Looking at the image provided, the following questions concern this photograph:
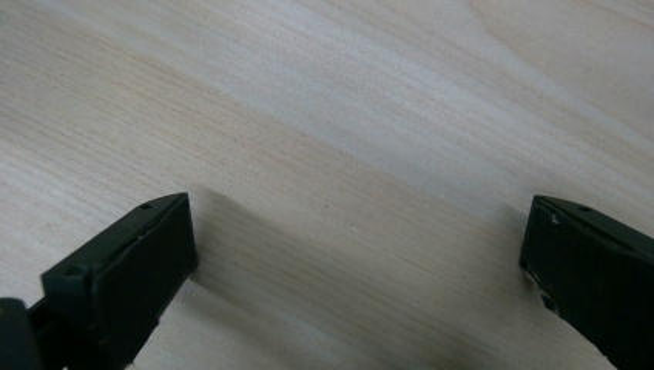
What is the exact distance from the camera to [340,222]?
97mm

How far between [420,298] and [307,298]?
0.032 meters

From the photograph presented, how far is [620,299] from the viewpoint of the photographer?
6.0 centimetres

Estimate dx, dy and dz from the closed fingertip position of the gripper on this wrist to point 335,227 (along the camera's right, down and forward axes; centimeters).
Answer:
(-0.6, 0.6, -1.5)

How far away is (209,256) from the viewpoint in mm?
97

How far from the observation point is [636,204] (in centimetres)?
9.7

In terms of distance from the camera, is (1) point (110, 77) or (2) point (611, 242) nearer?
(2) point (611, 242)

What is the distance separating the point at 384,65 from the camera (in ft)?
0.331

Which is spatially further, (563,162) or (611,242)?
(563,162)

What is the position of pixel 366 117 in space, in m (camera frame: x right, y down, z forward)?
(0.012, -0.020, 0.100)

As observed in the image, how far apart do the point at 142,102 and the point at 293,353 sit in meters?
0.086

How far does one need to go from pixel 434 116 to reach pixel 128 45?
9.5cm

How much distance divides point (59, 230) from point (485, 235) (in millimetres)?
124

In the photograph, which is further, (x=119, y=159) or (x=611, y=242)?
(x=119, y=159)

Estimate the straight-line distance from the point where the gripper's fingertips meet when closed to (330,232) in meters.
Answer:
0.019

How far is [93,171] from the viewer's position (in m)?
0.099

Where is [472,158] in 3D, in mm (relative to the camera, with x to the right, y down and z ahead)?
(43, -8, 98)

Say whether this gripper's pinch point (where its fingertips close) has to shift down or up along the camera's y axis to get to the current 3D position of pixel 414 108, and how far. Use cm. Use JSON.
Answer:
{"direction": "up", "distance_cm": 2.9}

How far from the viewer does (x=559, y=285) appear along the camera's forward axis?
7.4cm

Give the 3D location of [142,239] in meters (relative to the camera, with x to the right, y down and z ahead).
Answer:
(-0.035, 0.010, 0.063)

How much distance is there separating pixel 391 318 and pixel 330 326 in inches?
0.68

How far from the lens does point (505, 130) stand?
0.325 ft

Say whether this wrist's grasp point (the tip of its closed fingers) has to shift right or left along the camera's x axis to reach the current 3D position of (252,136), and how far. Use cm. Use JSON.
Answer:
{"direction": "left", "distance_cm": 3.1}

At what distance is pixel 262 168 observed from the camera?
0.323 feet

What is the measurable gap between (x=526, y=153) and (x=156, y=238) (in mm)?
100
